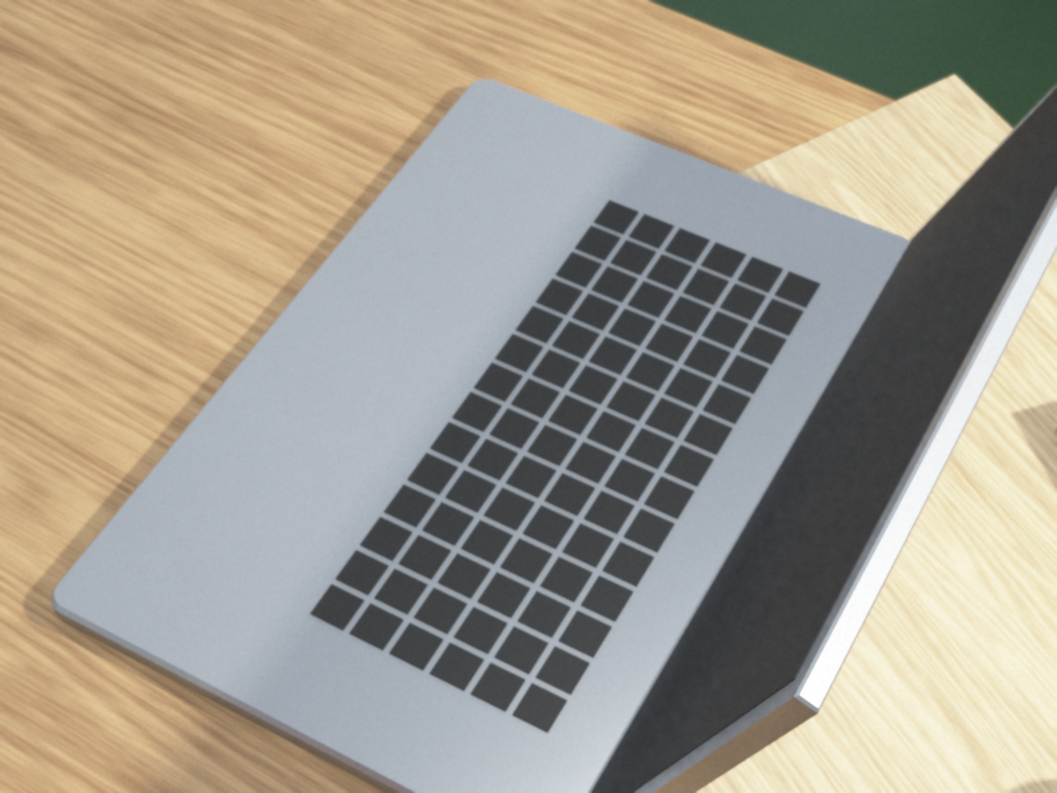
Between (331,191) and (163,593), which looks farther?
(331,191)

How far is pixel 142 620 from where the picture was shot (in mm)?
752

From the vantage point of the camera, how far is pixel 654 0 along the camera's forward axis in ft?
7.487

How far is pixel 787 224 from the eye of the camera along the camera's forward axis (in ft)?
2.887

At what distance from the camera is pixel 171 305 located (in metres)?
0.873

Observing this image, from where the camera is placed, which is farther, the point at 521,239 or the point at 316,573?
the point at 521,239

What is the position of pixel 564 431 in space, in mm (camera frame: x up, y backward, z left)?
(-15, -807, -16)

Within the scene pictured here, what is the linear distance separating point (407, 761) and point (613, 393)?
0.198 meters

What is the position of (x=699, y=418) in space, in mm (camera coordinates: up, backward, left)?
(-10, -809, -75)

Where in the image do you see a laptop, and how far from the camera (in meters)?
[569,459], 0.798 meters

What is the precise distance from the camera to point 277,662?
0.740 m

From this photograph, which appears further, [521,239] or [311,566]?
[521,239]

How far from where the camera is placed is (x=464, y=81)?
963 millimetres

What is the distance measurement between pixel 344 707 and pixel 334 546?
0.076m

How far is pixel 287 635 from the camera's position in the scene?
747mm

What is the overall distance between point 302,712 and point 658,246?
0.287 m

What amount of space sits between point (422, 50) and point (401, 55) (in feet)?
0.038

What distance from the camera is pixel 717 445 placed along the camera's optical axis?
80.1 centimetres
